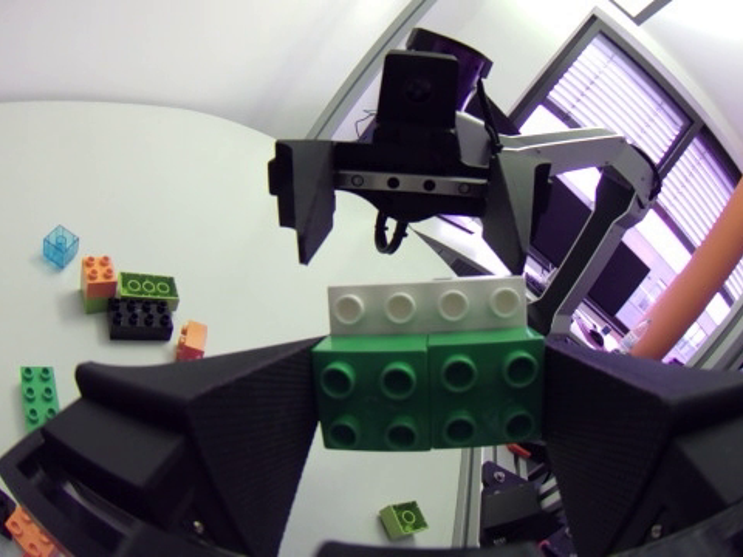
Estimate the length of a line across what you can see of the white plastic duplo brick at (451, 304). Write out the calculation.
Actual size ≈ 6.6 cm
Edges: (328, 312), (526, 300)
Size in the image = √((526 - 328)² + (312 - 300)²) = 198 px
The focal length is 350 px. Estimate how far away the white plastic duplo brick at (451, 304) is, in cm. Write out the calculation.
Distance = focal length × actual size / size in the image = 350 × 6.6 / 198 = 11.7 cm
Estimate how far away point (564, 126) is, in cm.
232.6
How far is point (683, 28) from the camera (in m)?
1.481
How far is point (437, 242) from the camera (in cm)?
124.5
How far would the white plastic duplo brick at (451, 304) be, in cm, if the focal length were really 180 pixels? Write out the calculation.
Distance = focal length × actual size / size in the image = 180 × 6.6 / 198 = 6.0 cm
